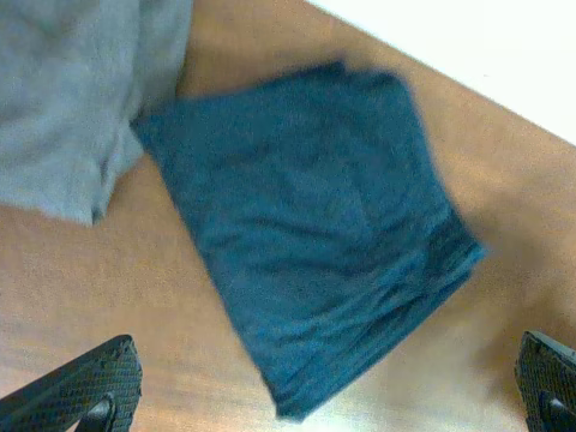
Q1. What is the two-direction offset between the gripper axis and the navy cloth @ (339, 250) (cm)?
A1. 0.9 to the right, 14.5 down

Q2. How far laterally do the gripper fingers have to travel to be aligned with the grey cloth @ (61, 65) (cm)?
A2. 22.5 to the left

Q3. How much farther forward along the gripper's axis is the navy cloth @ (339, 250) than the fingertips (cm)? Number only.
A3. 29.2

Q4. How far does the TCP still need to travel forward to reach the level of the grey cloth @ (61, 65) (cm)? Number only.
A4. 27.4

